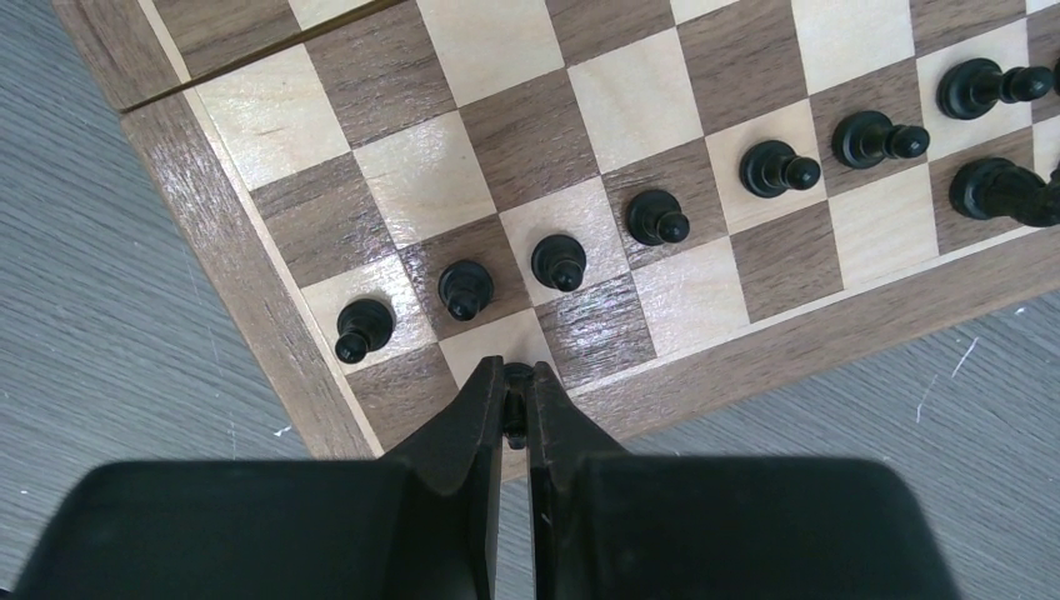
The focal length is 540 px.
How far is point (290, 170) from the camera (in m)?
0.145
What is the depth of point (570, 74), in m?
0.142
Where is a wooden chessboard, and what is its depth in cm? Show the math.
Position in the image: (458, 130)
Opposite edges: (189, 242), (947, 188)
Span in the image = sqrt((947 - 189)**2 + (242 - 188)**2) = 760 px
Real span ~ 21.9 cm
Distance = focal length * real span / span in the image = 540 * 21.9 / 760 = 15.6 cm
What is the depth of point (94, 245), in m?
0.173
